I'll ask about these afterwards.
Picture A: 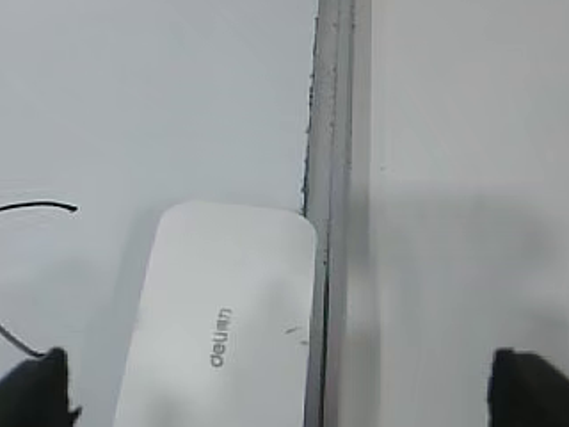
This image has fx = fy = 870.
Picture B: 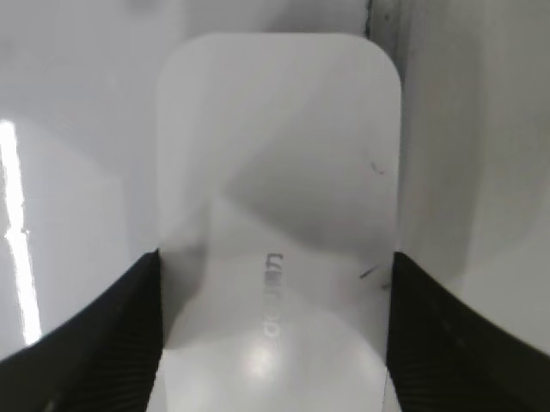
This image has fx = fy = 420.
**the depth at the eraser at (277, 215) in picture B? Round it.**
The distance between the lens and the eraser at (277, 215) in picture B is 11 cm.

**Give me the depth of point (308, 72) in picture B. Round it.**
Point (308, 72) in picture B is at a depth of 10 cm.

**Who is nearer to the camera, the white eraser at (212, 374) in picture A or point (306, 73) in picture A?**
In the depth comparison of the white eraser at (212, 374) in picture A and point (306, 73) in picture A, the closer one is the white eraser at (212, 374) in picture A.

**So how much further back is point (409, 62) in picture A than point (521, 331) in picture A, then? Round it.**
Relative to the camera, point (409, 62) in picture A is deeper than point (521, 331) in picture A by 9 cm.

